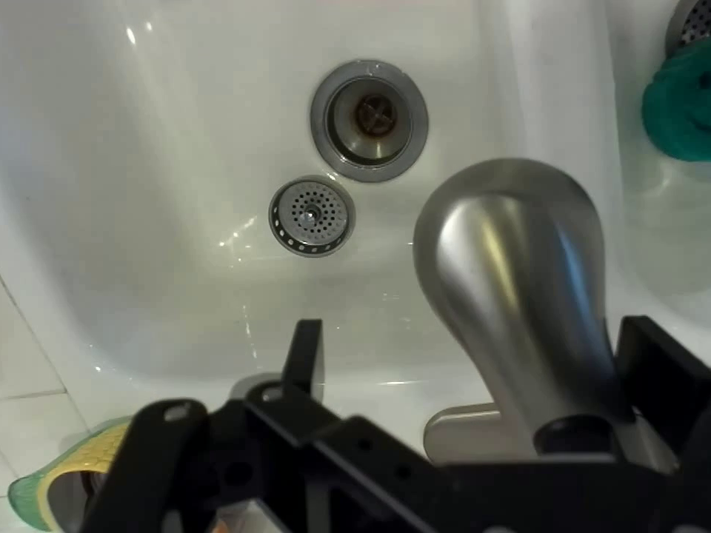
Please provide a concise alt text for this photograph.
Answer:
A view from above of a white sink with an open drain, a metal strainer beside it, and a faucet in the foreground.
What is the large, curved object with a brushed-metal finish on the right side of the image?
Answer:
It is a faucet.
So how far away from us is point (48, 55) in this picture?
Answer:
44.6 cm
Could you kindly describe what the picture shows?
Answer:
The picture shows a white sink viewed from above, with a metal strainer lying next to the open drain, a brushed-metal faucet at the right, a teal object in the adjoining basin, and black gripper parts along the bottom.
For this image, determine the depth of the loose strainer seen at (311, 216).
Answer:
54.5 cm
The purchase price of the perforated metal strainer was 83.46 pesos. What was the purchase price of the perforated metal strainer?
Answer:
The purchase price of the perforated metal strainer was 83.46 pesos.
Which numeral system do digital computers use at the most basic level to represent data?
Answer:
The binary system
